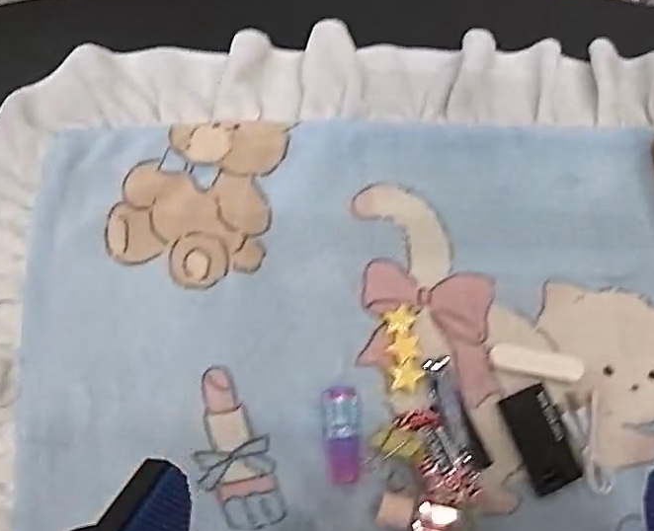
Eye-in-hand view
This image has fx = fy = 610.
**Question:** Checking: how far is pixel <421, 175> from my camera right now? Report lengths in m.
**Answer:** Approximately 0.384 m.

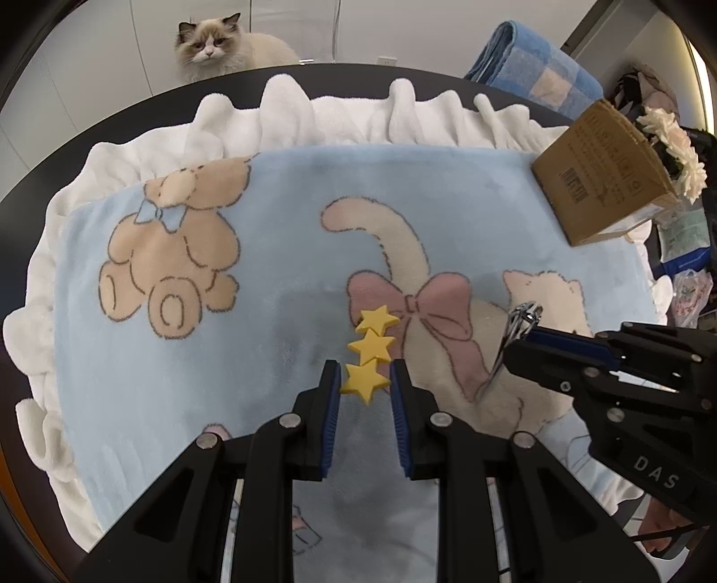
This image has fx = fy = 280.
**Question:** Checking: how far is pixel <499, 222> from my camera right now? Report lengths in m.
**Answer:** Approximately 0.192 m.

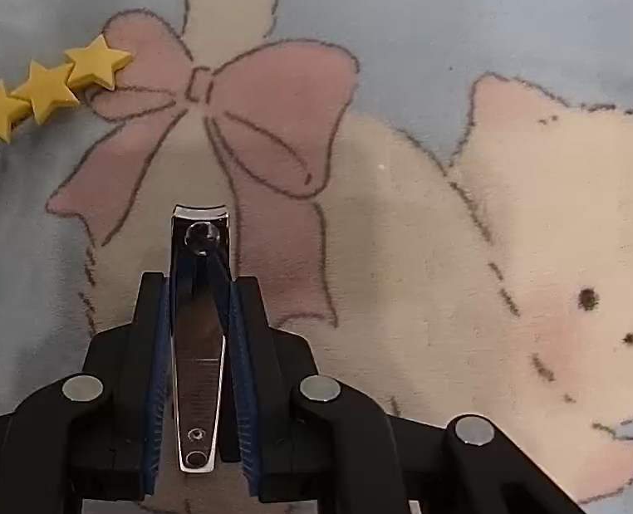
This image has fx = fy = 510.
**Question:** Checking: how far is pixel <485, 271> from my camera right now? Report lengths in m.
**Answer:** Approximately 0.128 m.

